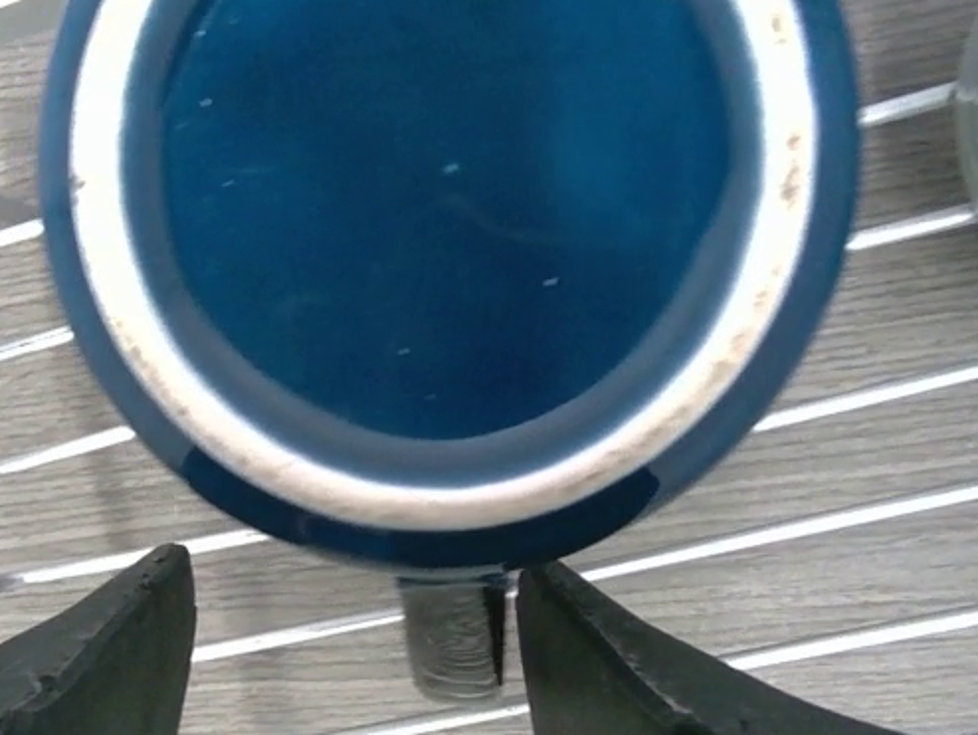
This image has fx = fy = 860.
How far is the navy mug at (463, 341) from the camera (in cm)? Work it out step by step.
True size ~ 7.1 cm
Endpoints: (78, 341), (806, 341)
Size in pixels = 806 - 78 = 728 px
Distance = focal length * true size / size in pixels = 860 * 7.1 / 728 = 8.4 cm
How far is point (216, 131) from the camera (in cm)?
8.9
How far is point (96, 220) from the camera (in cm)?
8.5
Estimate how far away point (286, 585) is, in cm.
22.0
